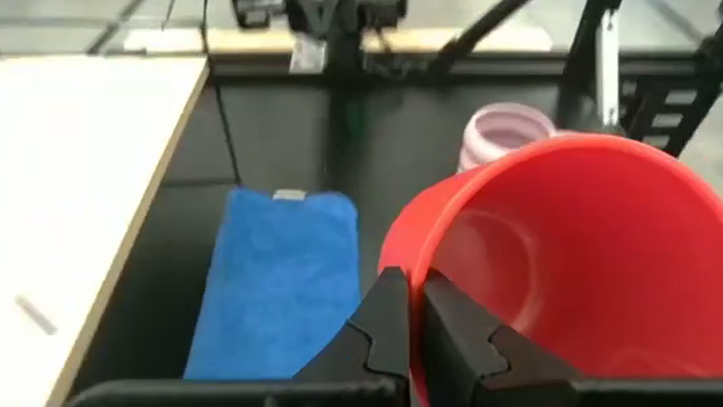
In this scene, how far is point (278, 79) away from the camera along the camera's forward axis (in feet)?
2.241

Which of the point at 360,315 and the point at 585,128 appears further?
the point at 585,128

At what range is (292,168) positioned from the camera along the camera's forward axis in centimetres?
53.5

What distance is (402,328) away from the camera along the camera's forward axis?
0.236 ft

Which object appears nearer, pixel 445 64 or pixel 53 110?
pixel 53 110

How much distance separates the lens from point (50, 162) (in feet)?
1.027

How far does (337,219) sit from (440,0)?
192.9 cm

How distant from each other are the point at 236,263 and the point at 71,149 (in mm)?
167

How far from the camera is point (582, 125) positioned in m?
0.600

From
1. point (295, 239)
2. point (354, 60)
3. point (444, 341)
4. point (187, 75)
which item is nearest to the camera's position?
point (444, 341)

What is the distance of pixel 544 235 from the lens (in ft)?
0.515

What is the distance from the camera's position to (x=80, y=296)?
23.2cm

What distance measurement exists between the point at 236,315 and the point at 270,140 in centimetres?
26.2

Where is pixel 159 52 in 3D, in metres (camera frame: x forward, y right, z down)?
(0.727, -0.330, -0.247)

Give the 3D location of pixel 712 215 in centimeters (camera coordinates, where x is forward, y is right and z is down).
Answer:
(10.8, 8.9, 0.3)

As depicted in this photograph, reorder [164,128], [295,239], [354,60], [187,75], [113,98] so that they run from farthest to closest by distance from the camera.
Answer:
[354,60]
[295,239]
[187,75]
[113,98]
[164,128]

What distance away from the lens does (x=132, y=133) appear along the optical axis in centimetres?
33.7

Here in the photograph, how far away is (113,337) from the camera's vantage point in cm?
37.5

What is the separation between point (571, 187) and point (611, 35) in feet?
2.017

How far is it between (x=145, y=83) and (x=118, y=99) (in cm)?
3.0

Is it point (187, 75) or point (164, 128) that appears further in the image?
point (187, 75)

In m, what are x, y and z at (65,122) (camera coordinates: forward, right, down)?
(0.350, -0.233, -0.063)

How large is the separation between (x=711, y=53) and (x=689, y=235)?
800 mm
